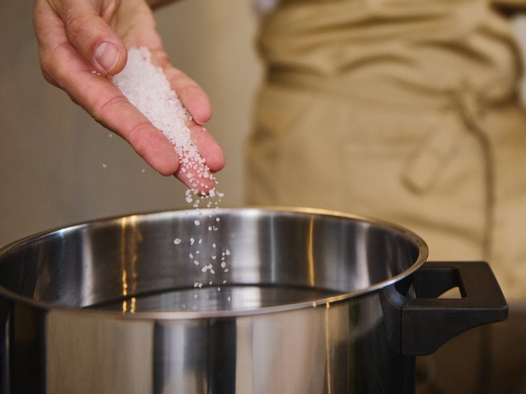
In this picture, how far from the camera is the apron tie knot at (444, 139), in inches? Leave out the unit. 49.9
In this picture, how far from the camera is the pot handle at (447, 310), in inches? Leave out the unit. 25.6
